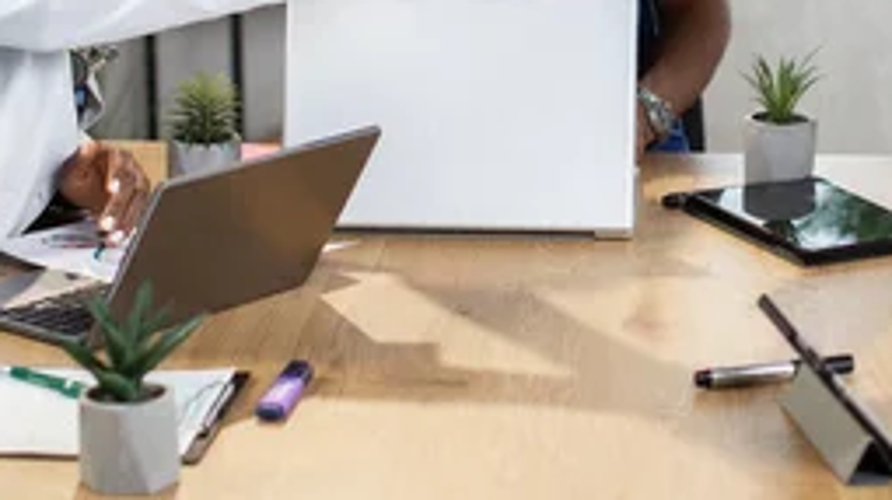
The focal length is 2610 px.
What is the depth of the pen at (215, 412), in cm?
219.3
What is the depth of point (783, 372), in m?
2.311
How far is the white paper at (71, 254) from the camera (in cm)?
269.1
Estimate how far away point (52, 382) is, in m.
2.283
